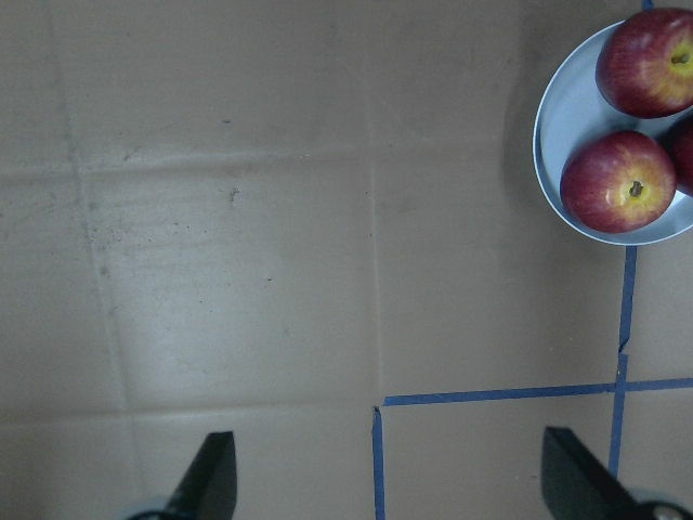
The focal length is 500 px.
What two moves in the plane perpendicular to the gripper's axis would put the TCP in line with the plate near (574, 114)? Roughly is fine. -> right 0.17 m, then up 0.15 m
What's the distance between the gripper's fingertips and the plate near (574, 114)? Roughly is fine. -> 0.36 m
